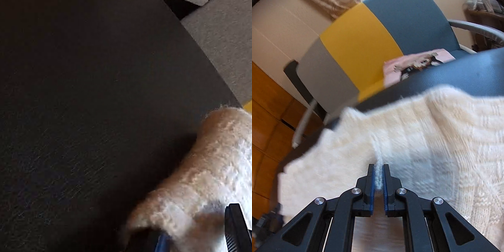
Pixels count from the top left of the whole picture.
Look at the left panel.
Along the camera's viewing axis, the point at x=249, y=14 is 73 cm out.
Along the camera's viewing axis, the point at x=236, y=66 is 78 cm out.
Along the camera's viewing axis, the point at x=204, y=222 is 11 cm out.
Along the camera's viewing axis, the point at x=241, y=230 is 9 cm out.
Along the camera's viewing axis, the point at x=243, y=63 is 77 cm out.
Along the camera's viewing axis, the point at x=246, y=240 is 8 cm out.
